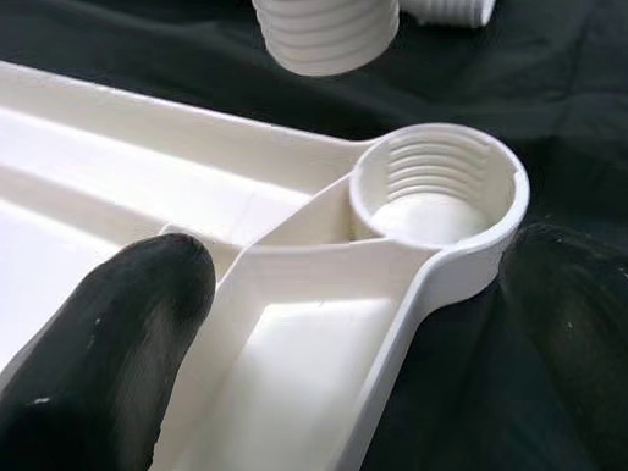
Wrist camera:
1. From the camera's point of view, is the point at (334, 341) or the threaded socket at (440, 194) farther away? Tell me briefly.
The threaded socket at (440, 194) sits farther back.
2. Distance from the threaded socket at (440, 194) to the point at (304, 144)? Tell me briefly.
It comes to 6.0 cm.
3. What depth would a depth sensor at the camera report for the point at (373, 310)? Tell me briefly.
It's about 17.0 cm away.
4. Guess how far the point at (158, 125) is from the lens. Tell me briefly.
Close to 25.1 cm.
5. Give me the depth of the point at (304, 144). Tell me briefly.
That's 21.1 cm.
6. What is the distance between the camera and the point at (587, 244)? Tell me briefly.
Roughly 8.0 cm from the viewpoint.
